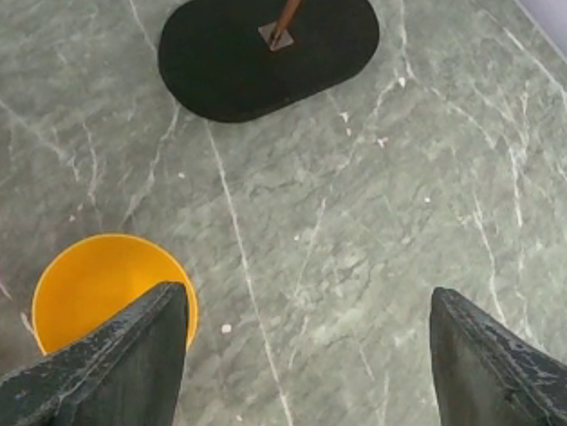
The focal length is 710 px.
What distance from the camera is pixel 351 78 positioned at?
0.667m

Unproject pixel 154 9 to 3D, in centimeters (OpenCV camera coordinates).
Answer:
(-11.4, -18.1, 63.3)

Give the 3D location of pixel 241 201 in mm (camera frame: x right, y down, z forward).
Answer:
(-35, -10, 592)

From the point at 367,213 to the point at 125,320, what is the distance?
0.511 m

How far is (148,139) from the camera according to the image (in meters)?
0.588

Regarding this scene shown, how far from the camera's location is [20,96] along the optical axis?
0.571m

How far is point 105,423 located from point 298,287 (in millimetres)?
486

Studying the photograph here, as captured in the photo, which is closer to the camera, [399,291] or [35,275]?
[35,275]

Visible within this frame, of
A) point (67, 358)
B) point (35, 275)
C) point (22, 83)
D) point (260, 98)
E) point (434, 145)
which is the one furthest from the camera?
point (434, 145)

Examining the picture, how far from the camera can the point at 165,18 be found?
633mm

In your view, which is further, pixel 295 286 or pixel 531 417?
pixel 295 286

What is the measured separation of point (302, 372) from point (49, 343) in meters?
0.234

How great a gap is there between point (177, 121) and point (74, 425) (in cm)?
53.2

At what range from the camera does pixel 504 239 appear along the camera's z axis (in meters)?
0.653

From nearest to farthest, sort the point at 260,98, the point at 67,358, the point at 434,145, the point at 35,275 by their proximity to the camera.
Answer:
the point at 67,358, the point at 35,275, the point at 260,98, the point at 434,145

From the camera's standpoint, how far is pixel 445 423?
13.0 cm

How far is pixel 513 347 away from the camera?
0.346 ft

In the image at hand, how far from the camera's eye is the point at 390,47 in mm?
695

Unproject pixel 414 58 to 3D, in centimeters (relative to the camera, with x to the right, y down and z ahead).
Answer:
(13.1, -15.4, 69.9)

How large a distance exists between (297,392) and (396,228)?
0.565 ft

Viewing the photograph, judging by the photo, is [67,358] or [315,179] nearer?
[67,358]

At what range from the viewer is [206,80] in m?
0.607

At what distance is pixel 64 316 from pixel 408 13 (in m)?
0.483
